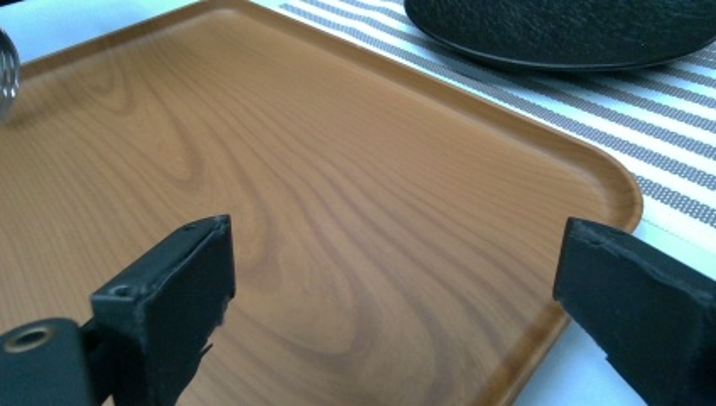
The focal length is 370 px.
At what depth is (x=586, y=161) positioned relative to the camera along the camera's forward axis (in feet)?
0.57

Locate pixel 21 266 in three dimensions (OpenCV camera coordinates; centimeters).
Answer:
(-15.3, 2.9, 16.6)

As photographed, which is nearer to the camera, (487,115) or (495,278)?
(495,278)

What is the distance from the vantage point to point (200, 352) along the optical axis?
71mm

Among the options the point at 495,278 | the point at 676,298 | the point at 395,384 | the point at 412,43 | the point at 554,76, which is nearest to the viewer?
the point at 676,298

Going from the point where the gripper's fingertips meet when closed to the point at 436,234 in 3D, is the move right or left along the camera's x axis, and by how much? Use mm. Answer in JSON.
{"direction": "right", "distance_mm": 25}

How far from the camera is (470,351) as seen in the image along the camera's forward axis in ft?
0.41

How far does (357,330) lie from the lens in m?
0.13

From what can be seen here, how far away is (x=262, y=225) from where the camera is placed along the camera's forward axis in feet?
0.56

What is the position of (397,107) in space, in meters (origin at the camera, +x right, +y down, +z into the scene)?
(0.024, -0.058, 0.222)

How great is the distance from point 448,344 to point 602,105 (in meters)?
0.18

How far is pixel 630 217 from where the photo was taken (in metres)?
0.15

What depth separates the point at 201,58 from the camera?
0.938 ft

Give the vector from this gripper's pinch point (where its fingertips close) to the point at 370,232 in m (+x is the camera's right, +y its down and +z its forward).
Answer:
(-0.003, 0.007, 0.050)

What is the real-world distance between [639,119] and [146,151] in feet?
0.93

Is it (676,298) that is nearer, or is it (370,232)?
(676,298)

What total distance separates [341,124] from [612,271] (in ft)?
0.54

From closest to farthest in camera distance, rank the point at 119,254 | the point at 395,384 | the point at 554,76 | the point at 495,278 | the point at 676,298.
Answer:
1. the point at 676,298
2. the point at 395,384
3. the point at 495,278
4. the point at 119,254
5. the point at 554,76

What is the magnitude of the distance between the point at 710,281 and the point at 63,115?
32.7cm

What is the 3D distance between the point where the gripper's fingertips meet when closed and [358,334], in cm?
4.6

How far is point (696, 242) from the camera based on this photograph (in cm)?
15.0

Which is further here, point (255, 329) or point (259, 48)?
point (259, 48)

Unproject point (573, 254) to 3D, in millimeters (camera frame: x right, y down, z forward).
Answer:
(51, 12, 86)

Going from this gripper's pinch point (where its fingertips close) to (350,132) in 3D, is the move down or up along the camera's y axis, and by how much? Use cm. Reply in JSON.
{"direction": "up", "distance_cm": 4.6}

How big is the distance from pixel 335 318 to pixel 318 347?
0.01 m

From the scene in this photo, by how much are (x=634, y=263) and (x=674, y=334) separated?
1.3 centimetres

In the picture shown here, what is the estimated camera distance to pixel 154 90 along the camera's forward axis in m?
0.26
